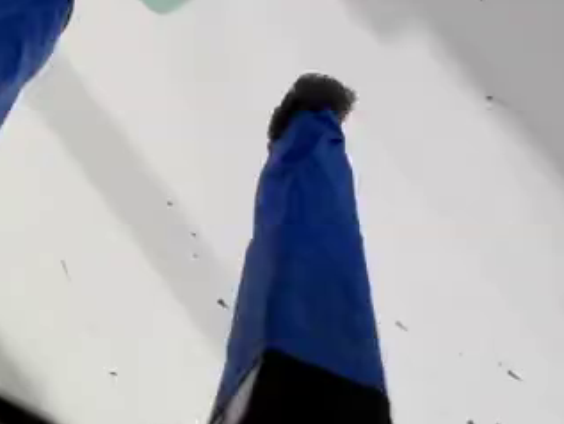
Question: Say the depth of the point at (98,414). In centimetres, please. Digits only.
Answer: 36.5

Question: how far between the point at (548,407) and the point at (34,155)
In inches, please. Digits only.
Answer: 7.5

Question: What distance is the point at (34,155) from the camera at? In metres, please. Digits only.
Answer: 0.312

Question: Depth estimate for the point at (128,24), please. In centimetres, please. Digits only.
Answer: 26.1

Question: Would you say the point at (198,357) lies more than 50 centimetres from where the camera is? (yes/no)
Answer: no

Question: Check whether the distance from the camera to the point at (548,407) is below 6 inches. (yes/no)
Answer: no

